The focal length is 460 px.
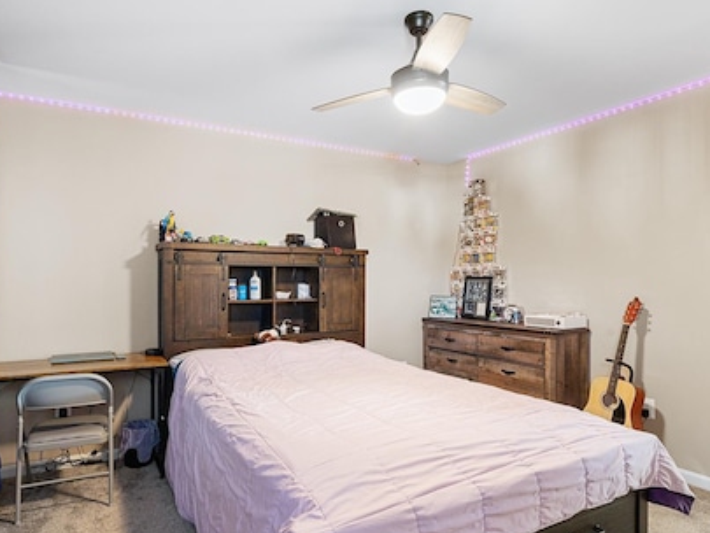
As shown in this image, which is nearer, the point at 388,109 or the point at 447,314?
the point at 388,109

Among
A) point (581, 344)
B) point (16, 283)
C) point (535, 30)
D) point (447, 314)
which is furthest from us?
point (447, 314)

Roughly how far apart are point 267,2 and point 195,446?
210cm

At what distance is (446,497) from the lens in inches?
53.2

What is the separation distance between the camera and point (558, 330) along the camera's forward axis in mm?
3401

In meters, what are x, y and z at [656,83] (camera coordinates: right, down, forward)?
(1.88, -1.15, 3.07)

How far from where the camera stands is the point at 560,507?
159 centimetres

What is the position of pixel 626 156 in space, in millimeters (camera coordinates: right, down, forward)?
(1906, -767, 3419)

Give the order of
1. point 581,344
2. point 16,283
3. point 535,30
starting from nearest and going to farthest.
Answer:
point 535,30
point 16,283
point 581,344

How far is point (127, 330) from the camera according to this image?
324 cm

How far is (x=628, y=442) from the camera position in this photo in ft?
6.03

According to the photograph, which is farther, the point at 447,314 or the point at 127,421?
the point at 447,314

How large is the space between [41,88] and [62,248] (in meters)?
1.04

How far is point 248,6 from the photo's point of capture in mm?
2109

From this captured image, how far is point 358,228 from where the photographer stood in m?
4.32

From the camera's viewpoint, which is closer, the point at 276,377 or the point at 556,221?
the point at 276,377

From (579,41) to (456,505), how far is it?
7.75 feet

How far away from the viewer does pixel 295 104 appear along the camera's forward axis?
10.6 ft

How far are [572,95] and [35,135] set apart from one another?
363 cm

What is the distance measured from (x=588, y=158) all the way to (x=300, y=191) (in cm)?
228

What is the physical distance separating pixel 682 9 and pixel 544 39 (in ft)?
1.89

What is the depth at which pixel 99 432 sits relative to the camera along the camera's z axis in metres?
2.42

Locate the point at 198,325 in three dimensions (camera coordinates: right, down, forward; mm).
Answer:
(-1138, 428, 3208)
